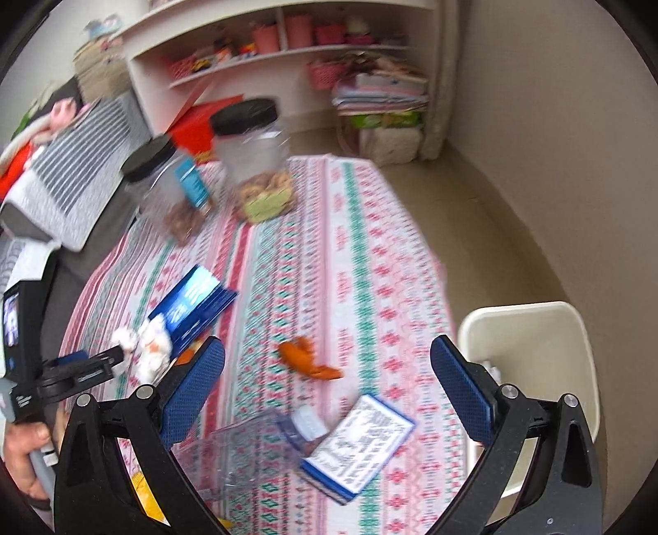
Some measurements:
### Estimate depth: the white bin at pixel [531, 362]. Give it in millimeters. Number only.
309

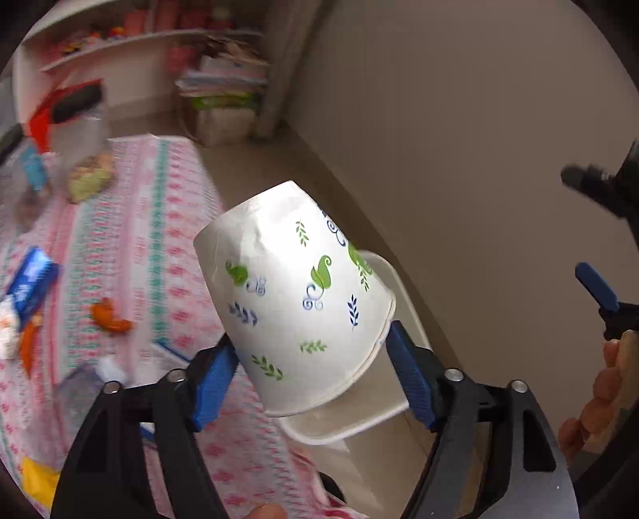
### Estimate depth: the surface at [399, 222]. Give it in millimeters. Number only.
614

